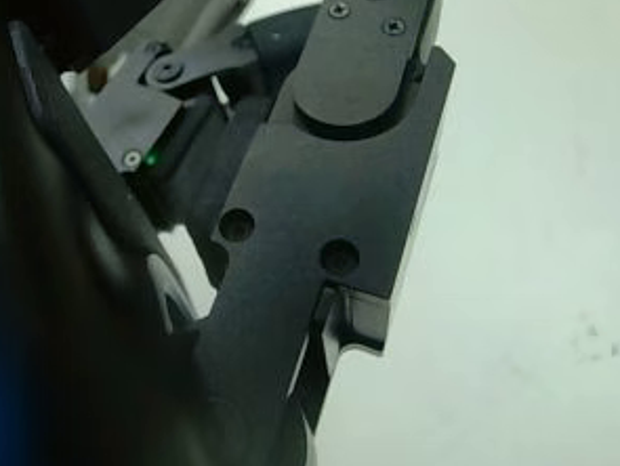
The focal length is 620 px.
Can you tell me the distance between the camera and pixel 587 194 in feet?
0.881

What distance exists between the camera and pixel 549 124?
287mm

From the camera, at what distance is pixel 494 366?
0.278 metres

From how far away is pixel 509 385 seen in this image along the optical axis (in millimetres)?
271

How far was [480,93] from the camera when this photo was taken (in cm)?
31.6

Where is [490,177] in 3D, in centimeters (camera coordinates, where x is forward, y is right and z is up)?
(30.0, 8.1, 2.6)

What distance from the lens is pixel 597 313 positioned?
25.5cm

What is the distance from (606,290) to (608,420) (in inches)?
1.78

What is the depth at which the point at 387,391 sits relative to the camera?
0.311 m

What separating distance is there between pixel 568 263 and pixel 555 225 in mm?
16

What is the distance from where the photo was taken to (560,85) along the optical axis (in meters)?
0.288

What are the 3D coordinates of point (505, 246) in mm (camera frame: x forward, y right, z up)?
(287, 82, -5)

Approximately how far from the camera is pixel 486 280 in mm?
289

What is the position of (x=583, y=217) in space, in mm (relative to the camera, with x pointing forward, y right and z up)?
(268, 106, 8)

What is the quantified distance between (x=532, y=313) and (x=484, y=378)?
0.033 m
